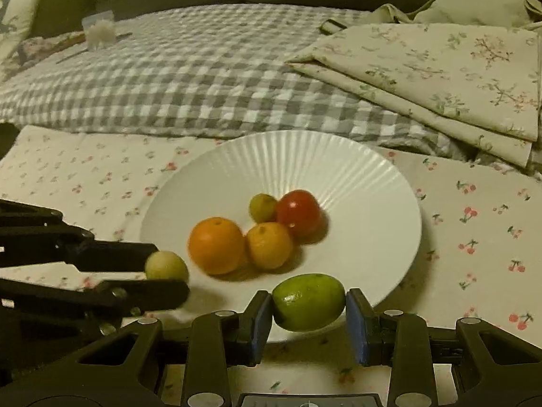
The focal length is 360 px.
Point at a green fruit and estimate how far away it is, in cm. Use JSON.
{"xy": [308, 301], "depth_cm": 13.1}
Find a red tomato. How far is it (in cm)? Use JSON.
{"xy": [298, 214], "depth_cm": 26.5}
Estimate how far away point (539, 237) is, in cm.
24.1
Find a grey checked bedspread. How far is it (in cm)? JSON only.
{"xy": [194, 74], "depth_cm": 41.6}
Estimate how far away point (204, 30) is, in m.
0.586
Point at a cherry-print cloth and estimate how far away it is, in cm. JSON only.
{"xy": [490, 217], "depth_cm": 27.2}
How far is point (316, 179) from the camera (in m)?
0.310
